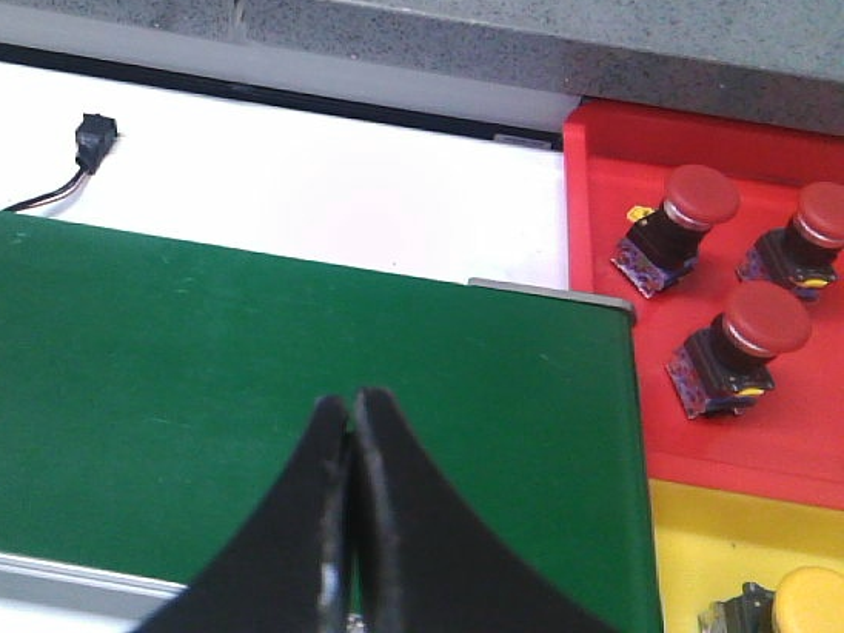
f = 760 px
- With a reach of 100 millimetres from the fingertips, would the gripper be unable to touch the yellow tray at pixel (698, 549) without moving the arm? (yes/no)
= yes
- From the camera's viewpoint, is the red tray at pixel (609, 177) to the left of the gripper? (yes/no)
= no
